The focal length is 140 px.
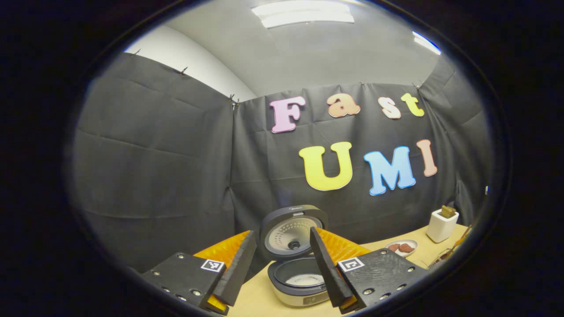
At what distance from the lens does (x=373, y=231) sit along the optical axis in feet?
2.17

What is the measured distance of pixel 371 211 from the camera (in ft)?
2.34

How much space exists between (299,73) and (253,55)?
1.04 metres

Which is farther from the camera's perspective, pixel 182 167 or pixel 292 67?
pixel 292 67

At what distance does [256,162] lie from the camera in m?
1.01

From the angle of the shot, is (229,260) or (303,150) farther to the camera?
(303,150)

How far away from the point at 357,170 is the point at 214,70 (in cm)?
248.8

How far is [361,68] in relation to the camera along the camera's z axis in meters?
1.85

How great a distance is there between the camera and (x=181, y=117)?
2.278 feet

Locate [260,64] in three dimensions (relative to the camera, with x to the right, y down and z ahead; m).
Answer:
(-0.452, -2.073, 2.105)

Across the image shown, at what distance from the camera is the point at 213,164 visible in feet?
2.92

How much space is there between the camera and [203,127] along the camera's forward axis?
34.34 inches

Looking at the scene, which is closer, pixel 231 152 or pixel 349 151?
pixel 349 151

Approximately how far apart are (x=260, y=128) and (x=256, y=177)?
0.45 m

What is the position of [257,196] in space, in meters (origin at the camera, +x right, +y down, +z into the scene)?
(-0.183, 0.286, 0.928)

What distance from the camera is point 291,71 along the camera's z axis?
2323 mm

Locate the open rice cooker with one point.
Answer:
(299, 281)

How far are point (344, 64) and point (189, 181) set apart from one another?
3.01m
